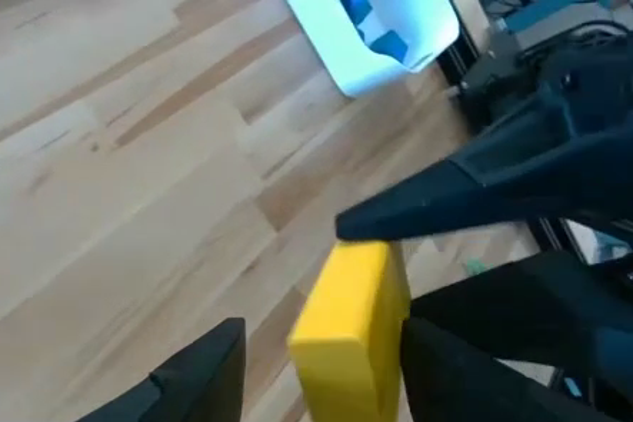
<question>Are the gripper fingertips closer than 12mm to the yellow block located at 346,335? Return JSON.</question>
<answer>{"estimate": false}</answer>
